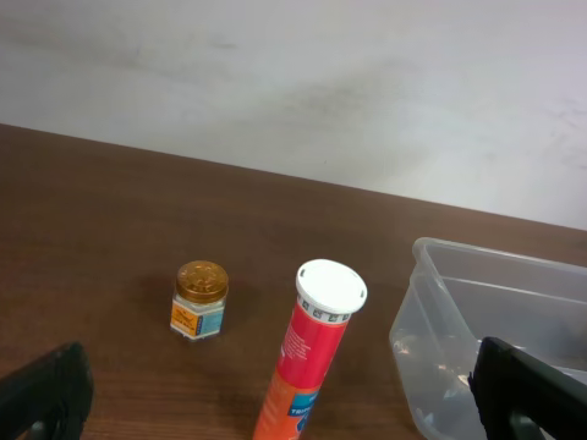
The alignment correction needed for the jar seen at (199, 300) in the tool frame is 6 centimeters left and 11 centimeters down.
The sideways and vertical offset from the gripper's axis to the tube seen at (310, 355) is 1 centimeter right and 6 centimeters down.
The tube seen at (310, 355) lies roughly 9 centimeters from the fingertips.
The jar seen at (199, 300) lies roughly 21 centimeters from the fingertips.
